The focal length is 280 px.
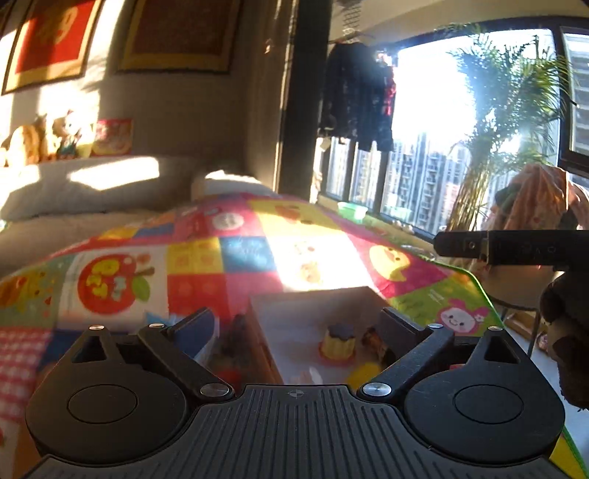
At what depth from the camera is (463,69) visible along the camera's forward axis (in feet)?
5.109

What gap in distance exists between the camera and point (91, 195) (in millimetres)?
1084

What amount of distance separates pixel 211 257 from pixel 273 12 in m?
1.208

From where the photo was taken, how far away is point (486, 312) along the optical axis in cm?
45.0

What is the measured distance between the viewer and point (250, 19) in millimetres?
1270

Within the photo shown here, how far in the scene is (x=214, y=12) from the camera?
1.179 m

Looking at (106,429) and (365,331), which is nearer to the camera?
(106,429)

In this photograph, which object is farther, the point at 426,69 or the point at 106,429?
the point at 426,69

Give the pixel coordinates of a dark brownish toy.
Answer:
[375,341]

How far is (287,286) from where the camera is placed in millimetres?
481

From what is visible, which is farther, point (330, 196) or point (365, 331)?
point (330, 196)

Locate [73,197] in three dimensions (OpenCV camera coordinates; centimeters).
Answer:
(-112.0, -22.8, 103.6)

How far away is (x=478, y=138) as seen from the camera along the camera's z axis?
1558 millimetres

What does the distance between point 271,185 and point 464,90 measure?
1.851 metres

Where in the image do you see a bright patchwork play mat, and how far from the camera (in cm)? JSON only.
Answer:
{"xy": [206, 258], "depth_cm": 46.5}

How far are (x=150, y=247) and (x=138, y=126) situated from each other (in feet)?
3.971

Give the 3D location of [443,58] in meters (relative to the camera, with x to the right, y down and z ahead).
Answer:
(1.436, -1.788, 1.939)

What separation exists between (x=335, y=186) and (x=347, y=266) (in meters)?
3.570

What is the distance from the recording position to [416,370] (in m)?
0.068
